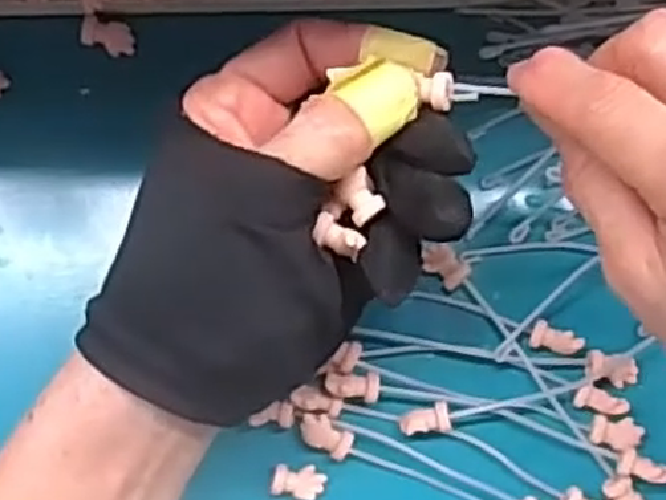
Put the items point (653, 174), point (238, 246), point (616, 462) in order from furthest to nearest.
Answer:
point (616, 462) > point (238, 246) > point (653, 174)

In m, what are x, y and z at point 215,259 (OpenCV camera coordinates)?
(-0.031, 0.003, 0.274)

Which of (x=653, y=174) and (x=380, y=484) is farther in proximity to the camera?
(x=380, y=484)

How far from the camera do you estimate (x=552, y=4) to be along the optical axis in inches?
14.83

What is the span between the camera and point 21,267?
37.5cm

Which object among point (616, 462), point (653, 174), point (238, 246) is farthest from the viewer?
point (616, 462)

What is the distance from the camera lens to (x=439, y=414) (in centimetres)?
35.2

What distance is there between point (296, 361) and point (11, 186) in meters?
0.153

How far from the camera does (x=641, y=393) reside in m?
0.362

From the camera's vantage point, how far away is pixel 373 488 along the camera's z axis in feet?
1.181

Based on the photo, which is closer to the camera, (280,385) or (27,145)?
(280,385)

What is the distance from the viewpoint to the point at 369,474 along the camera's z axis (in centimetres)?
36.0

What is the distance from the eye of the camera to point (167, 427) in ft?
0.965

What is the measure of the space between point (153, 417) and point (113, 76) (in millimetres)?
153

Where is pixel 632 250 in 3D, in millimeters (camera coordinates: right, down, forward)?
(80, 0, 267)

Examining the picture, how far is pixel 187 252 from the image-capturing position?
276 millimetres

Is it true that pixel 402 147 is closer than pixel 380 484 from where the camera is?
Yes

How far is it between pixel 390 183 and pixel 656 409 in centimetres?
14.4

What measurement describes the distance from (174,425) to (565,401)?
0.473ft

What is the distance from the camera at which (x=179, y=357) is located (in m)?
0.278

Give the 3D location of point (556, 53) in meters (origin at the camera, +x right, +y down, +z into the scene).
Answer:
(0.061, -0.053, 0.273)

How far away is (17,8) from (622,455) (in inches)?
10.66

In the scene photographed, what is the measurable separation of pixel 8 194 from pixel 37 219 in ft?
0.048
